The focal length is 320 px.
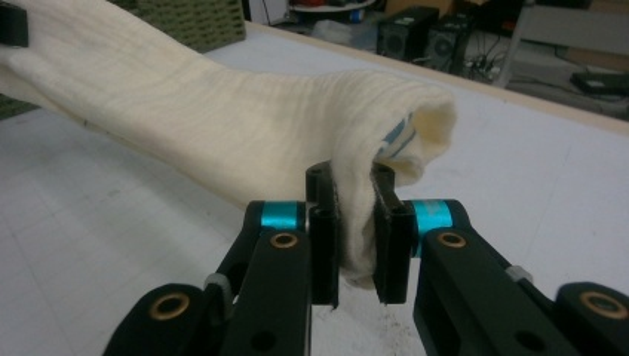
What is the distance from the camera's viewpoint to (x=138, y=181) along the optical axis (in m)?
0.26

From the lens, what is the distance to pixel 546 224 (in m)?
0.22

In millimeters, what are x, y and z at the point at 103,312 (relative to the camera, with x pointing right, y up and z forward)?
(-116, -74, 176)

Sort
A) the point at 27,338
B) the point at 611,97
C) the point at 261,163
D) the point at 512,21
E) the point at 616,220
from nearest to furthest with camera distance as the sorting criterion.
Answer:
the point at 261,163 < the point at 27,338 < the point at 616,220 < the point at 611,97 < the point at 512,21

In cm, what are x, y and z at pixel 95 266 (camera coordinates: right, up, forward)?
(-13.6, -5.5, 19.9)

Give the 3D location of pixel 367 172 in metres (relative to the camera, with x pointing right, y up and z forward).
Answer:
(0.015, 0.002, 0.093)

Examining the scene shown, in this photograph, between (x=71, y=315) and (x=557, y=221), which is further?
(x=557, y=221)

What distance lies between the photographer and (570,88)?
174.4 centimetres

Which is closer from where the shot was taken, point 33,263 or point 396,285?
point 396,285

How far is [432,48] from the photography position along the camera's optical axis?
158.8 centimetres

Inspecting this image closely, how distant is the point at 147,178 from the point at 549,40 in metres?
1.84

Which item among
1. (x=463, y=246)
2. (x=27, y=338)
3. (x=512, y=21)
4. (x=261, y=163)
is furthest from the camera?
(x=512, y=21)

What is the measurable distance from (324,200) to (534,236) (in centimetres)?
19.1

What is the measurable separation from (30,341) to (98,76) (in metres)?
0.15

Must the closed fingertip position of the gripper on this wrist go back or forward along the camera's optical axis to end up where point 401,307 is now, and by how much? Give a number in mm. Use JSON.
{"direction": "forward", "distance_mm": 63}

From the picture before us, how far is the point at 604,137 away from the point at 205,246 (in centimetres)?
35.3

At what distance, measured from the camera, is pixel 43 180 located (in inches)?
10.38

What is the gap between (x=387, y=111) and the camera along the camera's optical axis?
0.10 metres

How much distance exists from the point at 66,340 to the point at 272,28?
52.7 centimetres

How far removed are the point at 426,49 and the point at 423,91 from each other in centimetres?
170.8

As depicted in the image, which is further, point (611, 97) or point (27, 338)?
point (611, 97)

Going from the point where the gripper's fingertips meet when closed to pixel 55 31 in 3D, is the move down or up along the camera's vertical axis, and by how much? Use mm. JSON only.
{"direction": "up", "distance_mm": 99}

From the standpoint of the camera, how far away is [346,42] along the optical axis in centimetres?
244.3

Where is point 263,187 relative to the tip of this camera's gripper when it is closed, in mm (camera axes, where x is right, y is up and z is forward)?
(-32, 4, 33)

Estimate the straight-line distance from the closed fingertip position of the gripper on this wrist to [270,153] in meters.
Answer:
0.05

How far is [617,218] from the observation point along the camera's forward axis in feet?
0.72

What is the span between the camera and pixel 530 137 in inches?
11.52
